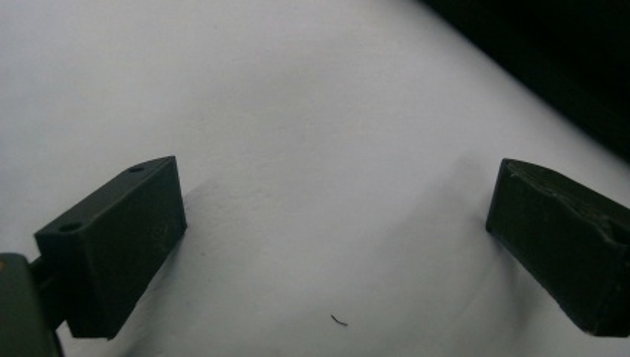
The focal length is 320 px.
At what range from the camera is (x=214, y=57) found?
0.403ft

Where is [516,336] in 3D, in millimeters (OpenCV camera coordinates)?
(54, 42, 85)

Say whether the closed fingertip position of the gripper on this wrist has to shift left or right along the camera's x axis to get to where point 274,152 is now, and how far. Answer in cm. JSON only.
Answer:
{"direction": "left", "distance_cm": 2.4}

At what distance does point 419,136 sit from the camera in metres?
0.11

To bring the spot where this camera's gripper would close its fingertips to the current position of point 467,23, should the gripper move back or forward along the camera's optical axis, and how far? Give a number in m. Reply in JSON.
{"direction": "forward", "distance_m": 0.021}

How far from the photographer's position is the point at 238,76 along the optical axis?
0.12 metres

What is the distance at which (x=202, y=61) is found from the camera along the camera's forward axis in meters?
0.12

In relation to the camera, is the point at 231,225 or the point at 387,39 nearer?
the point at 231,225

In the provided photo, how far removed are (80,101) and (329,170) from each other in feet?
0.30

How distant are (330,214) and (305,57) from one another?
0.210ft

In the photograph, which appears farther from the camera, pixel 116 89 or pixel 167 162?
pixel 116 89

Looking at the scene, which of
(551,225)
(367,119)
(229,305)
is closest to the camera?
(551,225)

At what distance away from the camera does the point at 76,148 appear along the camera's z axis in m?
0.10

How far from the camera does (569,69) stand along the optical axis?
11.6 cm

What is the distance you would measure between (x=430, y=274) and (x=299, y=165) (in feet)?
0.17

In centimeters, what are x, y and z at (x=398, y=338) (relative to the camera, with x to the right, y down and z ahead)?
(2.2, 4.2, 8.4)

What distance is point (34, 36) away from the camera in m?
0.12

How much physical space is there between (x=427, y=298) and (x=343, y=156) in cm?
4.9

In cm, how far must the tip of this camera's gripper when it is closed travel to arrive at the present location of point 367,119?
2.8

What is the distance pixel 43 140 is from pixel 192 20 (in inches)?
2.77

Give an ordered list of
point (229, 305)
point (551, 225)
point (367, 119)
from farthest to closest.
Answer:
point (367, 119), point (229, 305), point (551, 225)

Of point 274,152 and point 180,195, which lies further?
point 274,152

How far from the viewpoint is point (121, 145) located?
10.6cm

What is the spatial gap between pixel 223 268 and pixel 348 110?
0.218 ft

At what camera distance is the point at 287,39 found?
0.419 ft

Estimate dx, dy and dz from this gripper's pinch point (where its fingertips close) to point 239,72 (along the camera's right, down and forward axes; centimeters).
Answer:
(-3.8, -4.6, 0.8)

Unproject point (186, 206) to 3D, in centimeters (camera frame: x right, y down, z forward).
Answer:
(-3.9, 0.9, 9.8)
